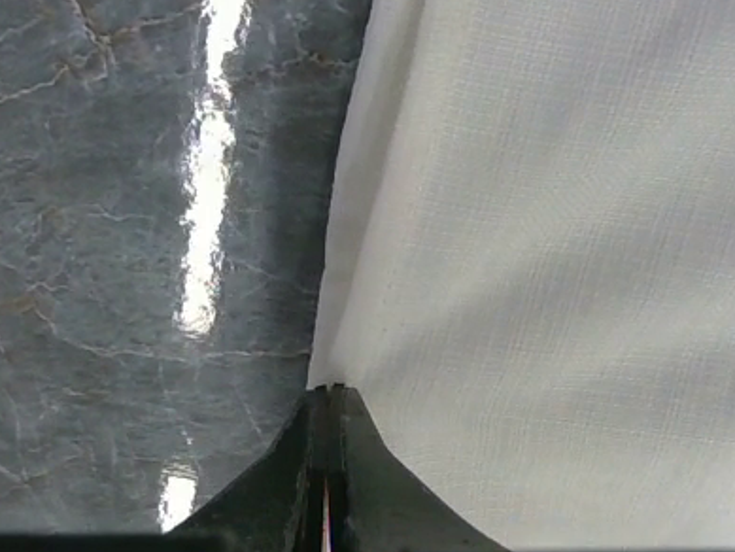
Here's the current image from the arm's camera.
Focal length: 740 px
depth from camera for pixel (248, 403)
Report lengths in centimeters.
around 16.4 centimeters

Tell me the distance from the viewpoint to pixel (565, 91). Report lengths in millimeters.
around 135 millimeters

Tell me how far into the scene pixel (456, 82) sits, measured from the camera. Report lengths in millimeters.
around 134 millimeters

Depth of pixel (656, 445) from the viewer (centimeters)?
around 16.7 centimeters

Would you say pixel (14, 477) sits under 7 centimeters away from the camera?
no

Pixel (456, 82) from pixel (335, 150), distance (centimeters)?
around 2.5 centimeters

